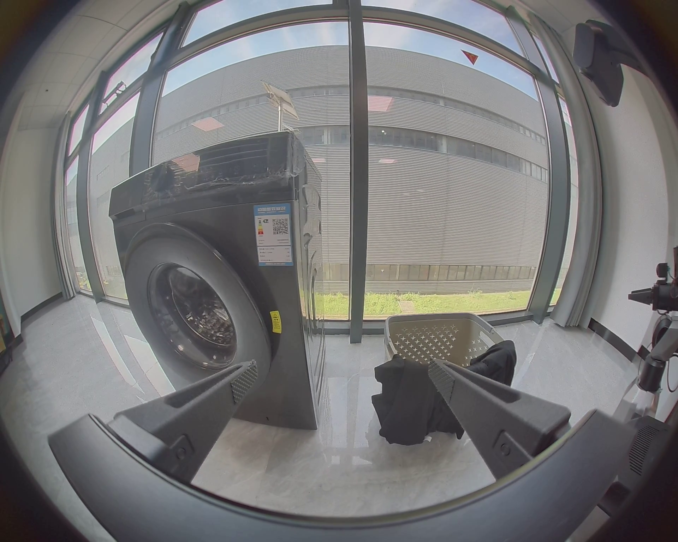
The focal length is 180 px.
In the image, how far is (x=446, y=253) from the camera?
98.0 centimetres

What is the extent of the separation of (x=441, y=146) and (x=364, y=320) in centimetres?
111.2

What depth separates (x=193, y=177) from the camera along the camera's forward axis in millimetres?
269

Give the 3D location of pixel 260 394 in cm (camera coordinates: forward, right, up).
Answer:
(44.6, -22.8, -36.1)

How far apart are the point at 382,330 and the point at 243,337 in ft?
2.87

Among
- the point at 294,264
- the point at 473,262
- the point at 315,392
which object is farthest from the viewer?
the point at 473,262

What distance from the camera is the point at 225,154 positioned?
0.864 ft

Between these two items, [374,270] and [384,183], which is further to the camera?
[374,270]

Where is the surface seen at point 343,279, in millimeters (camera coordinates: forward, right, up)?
(1026, 25, -49)

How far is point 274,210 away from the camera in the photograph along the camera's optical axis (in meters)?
0.29

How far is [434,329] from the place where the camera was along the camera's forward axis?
0.63 metres

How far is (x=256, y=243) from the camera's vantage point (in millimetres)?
313

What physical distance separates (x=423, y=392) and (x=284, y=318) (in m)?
0.37

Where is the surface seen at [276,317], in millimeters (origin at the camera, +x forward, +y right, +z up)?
(359, -127, -95)

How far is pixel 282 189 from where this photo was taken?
28.4 centimetres

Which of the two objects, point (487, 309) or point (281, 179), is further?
point (487, 309)

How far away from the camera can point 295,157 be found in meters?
0.28

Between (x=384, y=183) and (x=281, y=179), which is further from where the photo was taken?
(x=384, y=183)

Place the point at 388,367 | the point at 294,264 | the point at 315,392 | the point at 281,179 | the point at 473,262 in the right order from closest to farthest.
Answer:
the point at 281,179
the point at 294,264
the point at 388,367
the point at 315,392
the point at 473,262

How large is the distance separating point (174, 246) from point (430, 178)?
109.2cm

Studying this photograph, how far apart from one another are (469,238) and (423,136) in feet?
2.08

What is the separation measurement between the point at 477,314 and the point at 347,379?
1.04 m

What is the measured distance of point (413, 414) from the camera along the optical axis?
37.2cm
